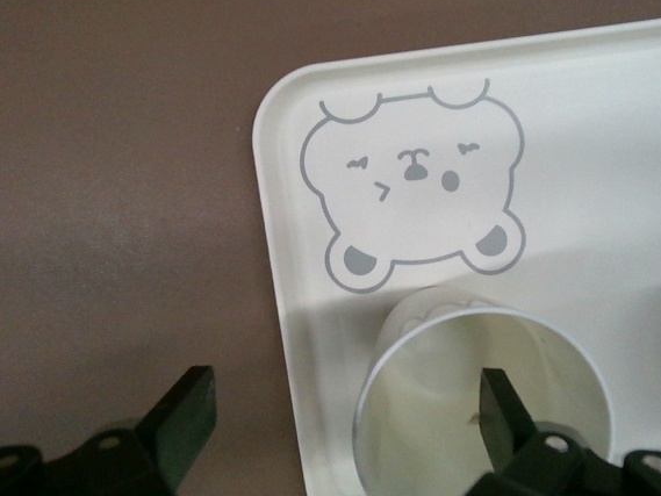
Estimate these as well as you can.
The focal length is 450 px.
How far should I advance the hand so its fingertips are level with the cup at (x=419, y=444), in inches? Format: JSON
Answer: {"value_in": 0.9}
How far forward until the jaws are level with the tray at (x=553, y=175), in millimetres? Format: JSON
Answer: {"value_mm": 53}
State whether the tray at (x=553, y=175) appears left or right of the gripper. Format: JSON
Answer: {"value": "right"}
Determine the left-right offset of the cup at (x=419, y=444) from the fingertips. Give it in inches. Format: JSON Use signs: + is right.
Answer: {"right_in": 1.1}
